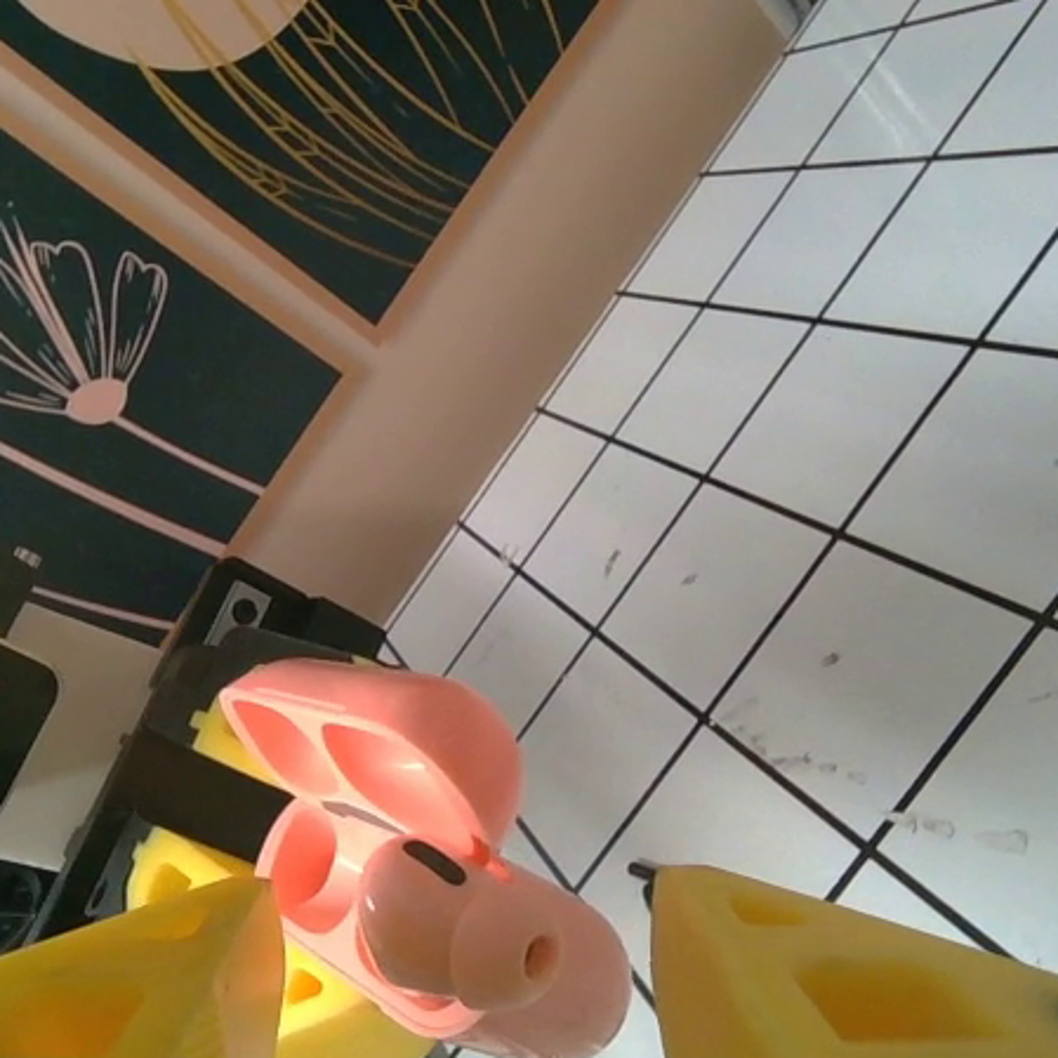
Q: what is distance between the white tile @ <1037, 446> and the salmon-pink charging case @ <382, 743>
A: 345 millimeters.
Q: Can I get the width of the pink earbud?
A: 14 millimeters.
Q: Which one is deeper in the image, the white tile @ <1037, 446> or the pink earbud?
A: The white tile.
